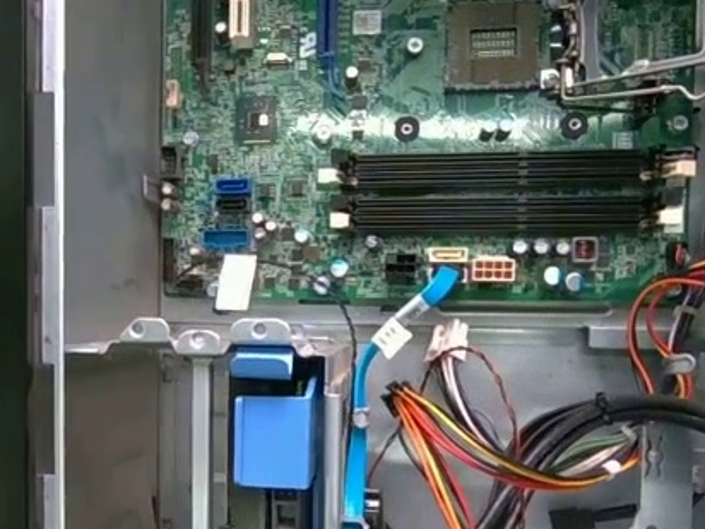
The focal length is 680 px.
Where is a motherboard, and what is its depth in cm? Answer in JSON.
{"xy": [396, 105], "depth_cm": 32.0}
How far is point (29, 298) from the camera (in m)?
0.189
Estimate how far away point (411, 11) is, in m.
0.317
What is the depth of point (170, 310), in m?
0.350
